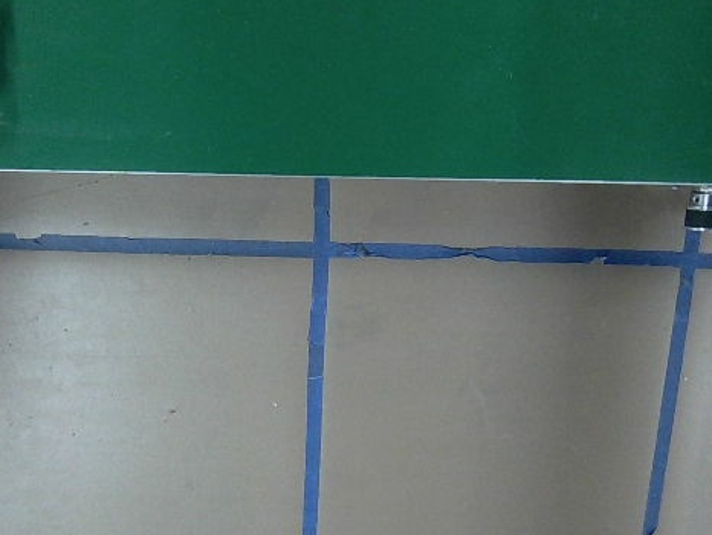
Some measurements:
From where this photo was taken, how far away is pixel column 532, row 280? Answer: Depth: 18.3 in.
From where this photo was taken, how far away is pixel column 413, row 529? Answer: Depth: 19.2 in.
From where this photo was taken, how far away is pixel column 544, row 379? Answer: Depth: 18.7 in.
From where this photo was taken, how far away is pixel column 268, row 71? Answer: Depth: 14.2 in.
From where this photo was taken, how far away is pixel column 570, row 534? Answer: Depth: 19.6 in.
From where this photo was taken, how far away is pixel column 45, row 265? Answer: Depth: 17.1 in.
